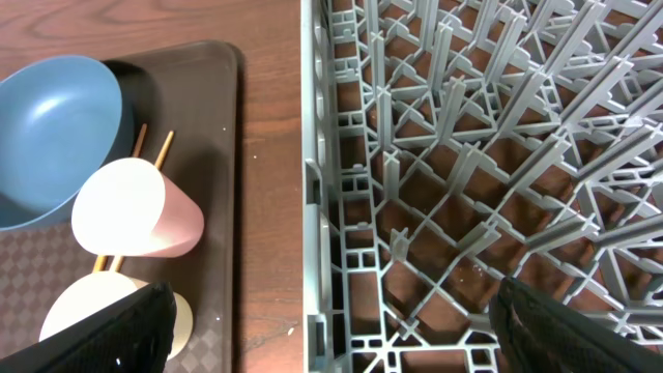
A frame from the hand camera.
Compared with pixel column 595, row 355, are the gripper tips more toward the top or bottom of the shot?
top
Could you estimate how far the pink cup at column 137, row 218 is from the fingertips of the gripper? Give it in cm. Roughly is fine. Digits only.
21
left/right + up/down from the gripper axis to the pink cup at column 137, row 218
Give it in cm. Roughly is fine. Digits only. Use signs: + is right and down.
-14, 5
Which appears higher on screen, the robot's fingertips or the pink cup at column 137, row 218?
the pink cup at column 137, row 218
